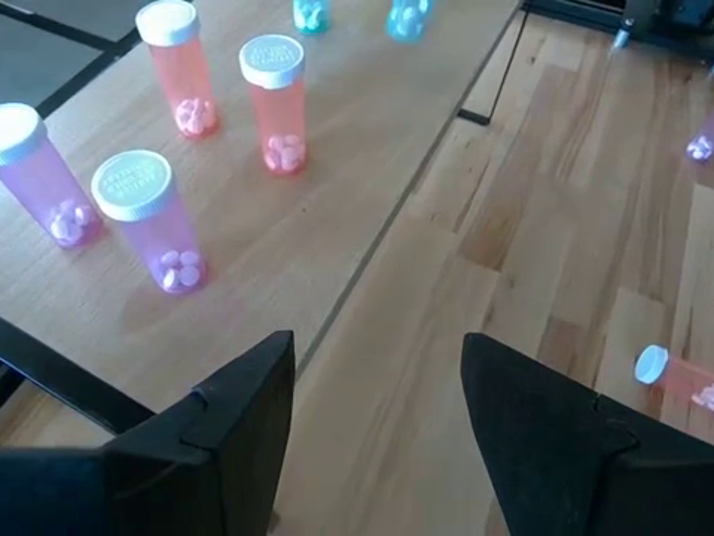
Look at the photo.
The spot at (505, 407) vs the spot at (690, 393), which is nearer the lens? The spot at (505, 407)
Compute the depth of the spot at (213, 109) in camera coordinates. Approx. 25.2 centimeters
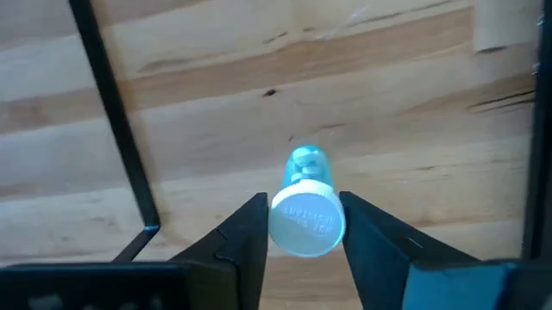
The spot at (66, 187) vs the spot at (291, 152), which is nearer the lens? The spot at (291, 152)
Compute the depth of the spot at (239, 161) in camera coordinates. Approx. 15.8 centimeters
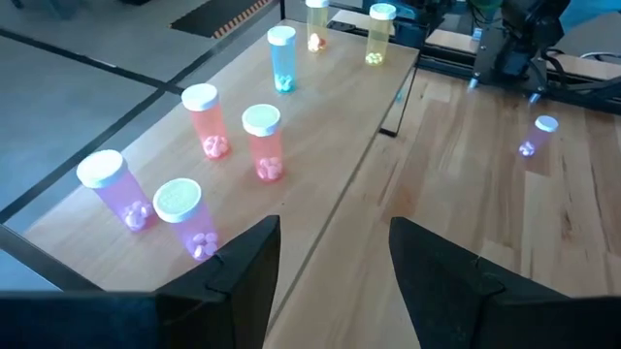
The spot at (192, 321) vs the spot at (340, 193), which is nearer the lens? The spot at (192, 321)
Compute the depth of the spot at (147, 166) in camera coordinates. Approx. 27.0 centimeters
